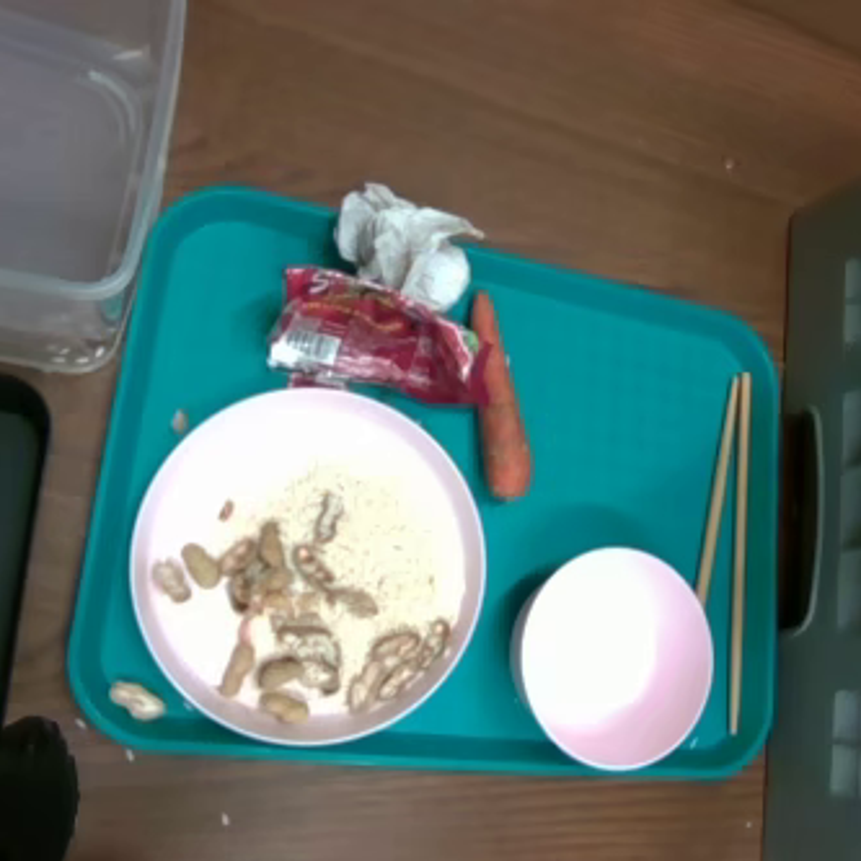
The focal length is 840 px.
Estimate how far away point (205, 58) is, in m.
0.495
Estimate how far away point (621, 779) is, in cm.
50.5
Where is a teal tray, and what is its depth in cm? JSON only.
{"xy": [624, 352], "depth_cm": 55.6}
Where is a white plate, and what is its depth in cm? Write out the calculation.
Pixel: (233, 461)
Endpoints: (181, 693), (433, 441)
Apparent size = √((433 − 181)² + (693 − 441)²) = 356 px
Physical size ≈ 18.6 cm
Distance = focal length × physical size / apparent size = 840 × 18.6 / 356 = 43.9 cm
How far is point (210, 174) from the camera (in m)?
0.483
